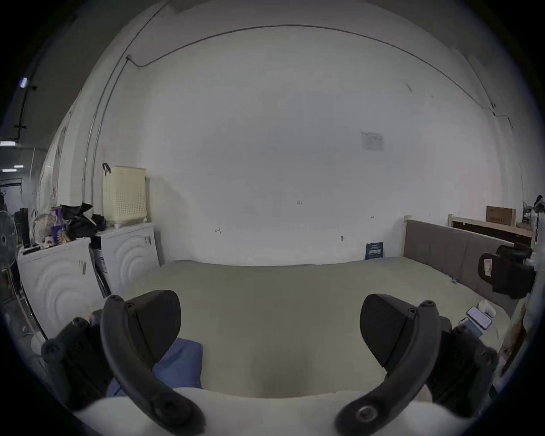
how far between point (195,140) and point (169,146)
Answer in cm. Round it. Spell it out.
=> Thirty centimetres
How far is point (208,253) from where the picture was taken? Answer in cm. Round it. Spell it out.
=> One hundred twenty-four centimetres
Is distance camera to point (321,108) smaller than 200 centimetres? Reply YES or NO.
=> YES
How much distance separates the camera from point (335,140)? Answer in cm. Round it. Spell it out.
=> One hundred nine centimetres
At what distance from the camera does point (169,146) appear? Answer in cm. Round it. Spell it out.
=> One hundred eighteen centimetres
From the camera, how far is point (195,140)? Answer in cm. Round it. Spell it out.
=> One hundred sixteen centimetres
